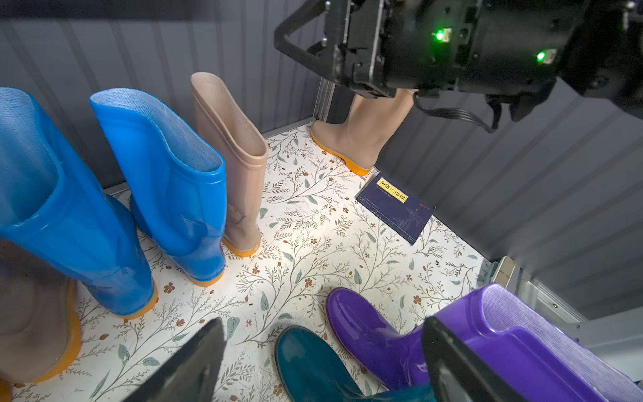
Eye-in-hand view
How big a vertical shift, in the gripper's own frame, aims the gripper at the glossy dark teal rubber boot @ x=315, y=377? Answer: 25.2cm down
How big a vertical shift, in the gripper's own frame, aims the gripper at the wall-side beige boot @ x=224, y=126? Answer: 4.3cm up
How big a vertical shift, in the gripper's own frame, aims the gripper at the bright blue rain boot @ x=172, y=168? Answer: 1.6cm up
Which side of the fingers is the bright blue rain boot @ x=172, y=168 on, and how far over? Answer: 14.3cm left
Distance from the jaw tips to the bright blue rain boot @ x=172, y=168 along the approach axis? Answer: 14.4cm
